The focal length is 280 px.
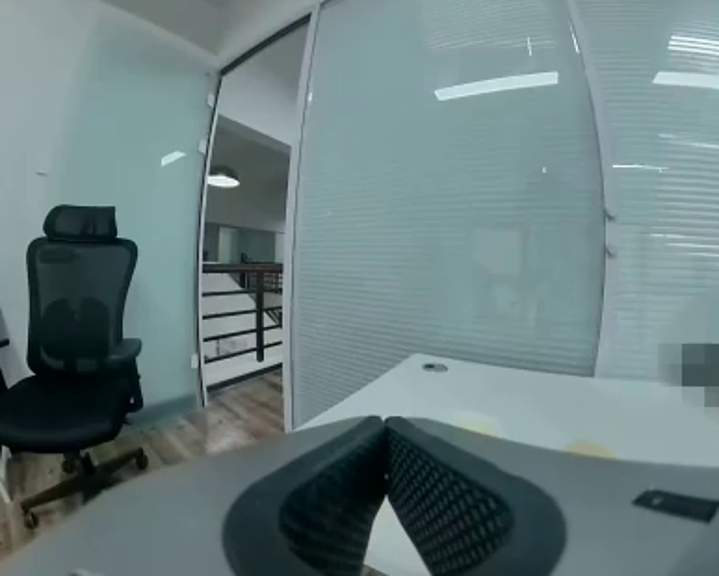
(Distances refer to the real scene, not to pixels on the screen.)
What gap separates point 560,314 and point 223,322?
7.298 feet

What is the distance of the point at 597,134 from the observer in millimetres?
524

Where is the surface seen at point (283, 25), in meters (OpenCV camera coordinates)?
(-0.449, -1.440, 1.162)

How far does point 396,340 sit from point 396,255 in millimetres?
273

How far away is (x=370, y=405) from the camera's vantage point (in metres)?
0.48

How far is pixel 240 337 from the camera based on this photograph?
2.29m

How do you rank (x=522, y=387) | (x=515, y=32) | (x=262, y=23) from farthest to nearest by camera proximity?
(x=262, y=23) → (x=515, y=32) → (x=522, y=387)

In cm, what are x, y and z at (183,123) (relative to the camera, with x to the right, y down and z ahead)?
(-110.5, -99.3, 142.1)

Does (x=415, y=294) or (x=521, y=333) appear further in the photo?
(x=415, y=294)

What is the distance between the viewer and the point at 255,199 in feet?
7.55

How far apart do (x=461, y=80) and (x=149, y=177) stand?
162.3cm

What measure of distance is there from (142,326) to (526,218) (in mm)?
1853

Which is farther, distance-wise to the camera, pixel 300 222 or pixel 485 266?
pixel 300 222

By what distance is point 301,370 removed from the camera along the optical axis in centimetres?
113.1

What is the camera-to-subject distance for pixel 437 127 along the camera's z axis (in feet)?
2.53

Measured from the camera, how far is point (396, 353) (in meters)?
0.88

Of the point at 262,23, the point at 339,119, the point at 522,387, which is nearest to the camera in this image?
the point at 522,387

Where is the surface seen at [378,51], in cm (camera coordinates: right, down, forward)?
(5.8, -91.3, 87.2)

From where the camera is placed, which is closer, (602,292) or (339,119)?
(602,292)

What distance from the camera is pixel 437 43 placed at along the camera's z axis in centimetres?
74.3

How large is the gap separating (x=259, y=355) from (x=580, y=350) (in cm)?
235.0

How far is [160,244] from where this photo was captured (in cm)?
143.2

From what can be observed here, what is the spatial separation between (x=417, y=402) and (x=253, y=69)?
6.837 ft
